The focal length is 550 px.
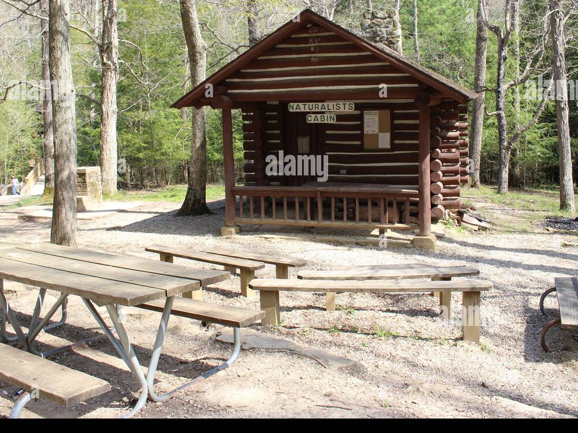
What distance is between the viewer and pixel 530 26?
26269mm

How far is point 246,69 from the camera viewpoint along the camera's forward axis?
10.6 m

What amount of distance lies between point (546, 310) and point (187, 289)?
4.51m

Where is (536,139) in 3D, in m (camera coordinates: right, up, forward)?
(10.84, 3.37, 23.99)

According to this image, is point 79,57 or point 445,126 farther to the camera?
point 79,57

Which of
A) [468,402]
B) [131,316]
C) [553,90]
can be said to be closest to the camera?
[468,402]

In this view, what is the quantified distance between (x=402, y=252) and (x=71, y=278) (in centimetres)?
632

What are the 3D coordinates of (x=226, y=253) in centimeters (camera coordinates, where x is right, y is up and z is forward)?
(-77, -45, 685)

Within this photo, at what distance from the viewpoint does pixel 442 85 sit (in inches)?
363

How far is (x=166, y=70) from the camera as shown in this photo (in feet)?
81.5

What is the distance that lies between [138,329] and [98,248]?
15.1 ft

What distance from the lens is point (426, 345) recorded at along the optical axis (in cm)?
525

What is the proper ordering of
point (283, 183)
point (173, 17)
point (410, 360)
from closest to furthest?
point (410, 360) < point (283, 183) < point (173, 17)

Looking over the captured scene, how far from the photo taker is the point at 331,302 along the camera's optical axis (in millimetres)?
6074

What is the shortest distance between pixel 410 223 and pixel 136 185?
63.3ft

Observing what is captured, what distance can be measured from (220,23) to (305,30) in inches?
802

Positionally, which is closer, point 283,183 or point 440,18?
point 283,183

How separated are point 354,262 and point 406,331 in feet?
8.72

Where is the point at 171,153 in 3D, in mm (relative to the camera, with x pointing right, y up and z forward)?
(-5175, 2775, 24356)

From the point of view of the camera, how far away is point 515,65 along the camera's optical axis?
25221 millimetres

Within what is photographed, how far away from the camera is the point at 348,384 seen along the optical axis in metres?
4.12

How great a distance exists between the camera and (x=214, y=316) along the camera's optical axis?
426 cm

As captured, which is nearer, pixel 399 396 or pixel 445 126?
pixel 399 396
